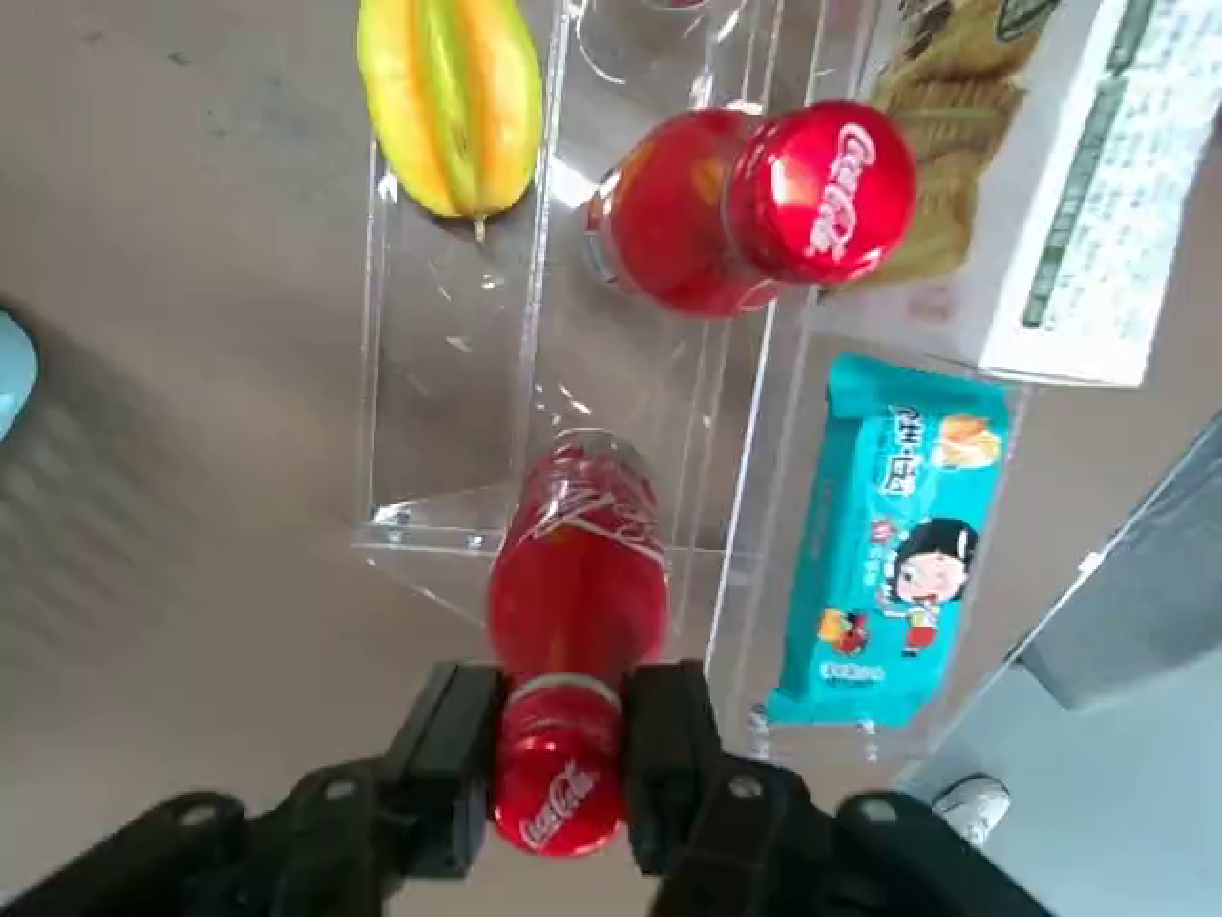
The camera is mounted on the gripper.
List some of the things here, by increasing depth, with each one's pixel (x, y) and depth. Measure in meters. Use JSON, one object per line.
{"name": "white snack box", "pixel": [1062, 274], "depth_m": 0.135}
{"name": "blue snack package", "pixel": [909, 463], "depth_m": 0.210}
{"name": "light blue object", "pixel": [18, 356], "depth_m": 0.327}
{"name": "clear plastic tray", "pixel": [476, 356], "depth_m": 0.370}

